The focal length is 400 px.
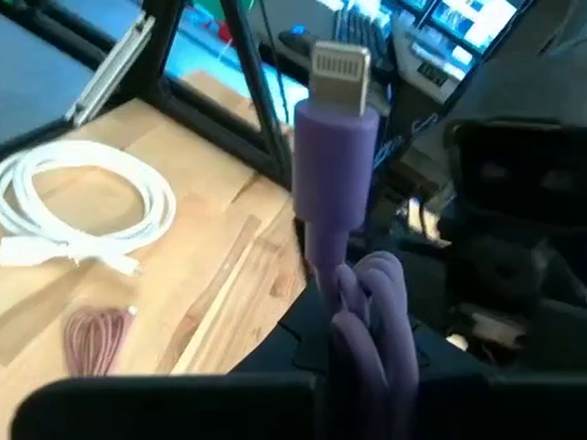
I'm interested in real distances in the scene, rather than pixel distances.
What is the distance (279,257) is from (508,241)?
1.109ft

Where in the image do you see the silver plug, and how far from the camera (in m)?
(340,61), 0.069 m

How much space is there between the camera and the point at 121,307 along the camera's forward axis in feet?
1.073

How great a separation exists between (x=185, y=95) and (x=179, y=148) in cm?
11.0

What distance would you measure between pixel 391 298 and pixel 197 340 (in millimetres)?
292

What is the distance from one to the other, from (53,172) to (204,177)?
16.3 centimetres

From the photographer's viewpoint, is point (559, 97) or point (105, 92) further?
point (105, 92)

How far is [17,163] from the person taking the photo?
0.357 metres

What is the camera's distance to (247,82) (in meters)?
0.489

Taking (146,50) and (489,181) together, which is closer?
(489,181)

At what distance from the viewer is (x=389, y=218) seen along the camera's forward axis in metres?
0.541

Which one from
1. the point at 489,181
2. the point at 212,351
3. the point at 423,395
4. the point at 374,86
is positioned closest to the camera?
the point at 423,395

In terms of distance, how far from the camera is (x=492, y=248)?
138 millimetres

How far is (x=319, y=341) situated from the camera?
0.221 ft

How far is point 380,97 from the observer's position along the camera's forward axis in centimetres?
92.1

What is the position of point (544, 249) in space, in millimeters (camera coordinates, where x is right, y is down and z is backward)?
(86, 10, -132)

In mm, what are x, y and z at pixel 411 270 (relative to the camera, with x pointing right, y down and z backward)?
(43, 19, -143)

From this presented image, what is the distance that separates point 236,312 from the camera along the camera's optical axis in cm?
37.8
